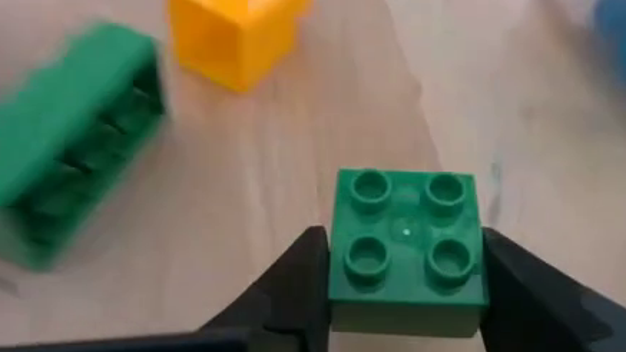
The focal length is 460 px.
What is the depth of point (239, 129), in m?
0.159
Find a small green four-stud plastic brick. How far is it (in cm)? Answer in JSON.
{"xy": [408, 252], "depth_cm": 9.3}
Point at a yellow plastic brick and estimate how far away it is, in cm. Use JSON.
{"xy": [238, 15], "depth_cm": 14.7}
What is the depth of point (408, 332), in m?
0.096
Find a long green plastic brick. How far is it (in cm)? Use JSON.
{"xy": [46, 142], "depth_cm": 10.4}
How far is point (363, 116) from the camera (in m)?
0.177
